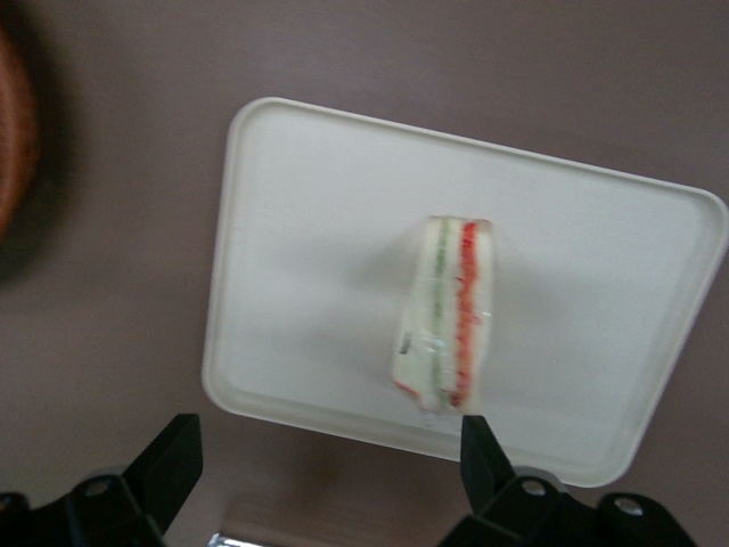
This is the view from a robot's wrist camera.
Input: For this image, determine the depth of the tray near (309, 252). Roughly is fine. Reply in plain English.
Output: I'd estimate 14 in.
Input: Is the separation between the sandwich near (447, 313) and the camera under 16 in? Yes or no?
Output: yes
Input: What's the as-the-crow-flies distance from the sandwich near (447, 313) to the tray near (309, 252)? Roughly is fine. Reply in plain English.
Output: Looks like 5 in.
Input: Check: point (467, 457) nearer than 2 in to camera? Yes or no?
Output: no
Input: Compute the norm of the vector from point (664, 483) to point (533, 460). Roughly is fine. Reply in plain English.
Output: roughly 5 in
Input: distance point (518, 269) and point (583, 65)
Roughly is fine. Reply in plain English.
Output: Looks like 6 in.
